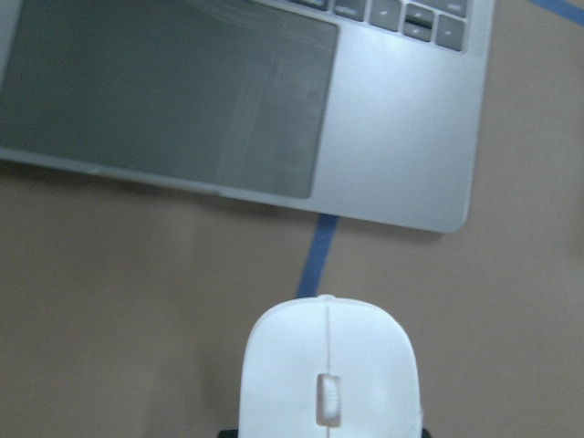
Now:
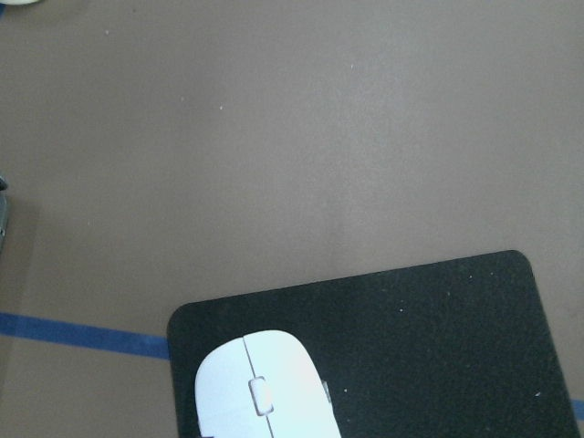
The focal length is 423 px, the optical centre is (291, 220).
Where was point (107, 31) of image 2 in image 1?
out of view
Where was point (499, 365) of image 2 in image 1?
out of view
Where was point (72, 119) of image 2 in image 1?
out of view
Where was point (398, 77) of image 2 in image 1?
out of view
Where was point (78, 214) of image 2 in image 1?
out of view
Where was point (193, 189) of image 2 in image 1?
out of view
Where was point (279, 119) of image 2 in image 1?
out of view
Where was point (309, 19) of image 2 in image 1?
out of view
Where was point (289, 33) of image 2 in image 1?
out of view
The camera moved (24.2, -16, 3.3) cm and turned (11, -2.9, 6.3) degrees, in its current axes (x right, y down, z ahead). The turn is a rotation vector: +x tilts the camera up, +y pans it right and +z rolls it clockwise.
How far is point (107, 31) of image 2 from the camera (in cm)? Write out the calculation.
Same point in image 1: out of view, so can't triangulate
Estimated depth: about 27.2 cm
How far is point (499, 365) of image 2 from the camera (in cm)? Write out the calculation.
Same point in image 1: out of view, so can't triangulate
Estimated depth: about 25.5 cm
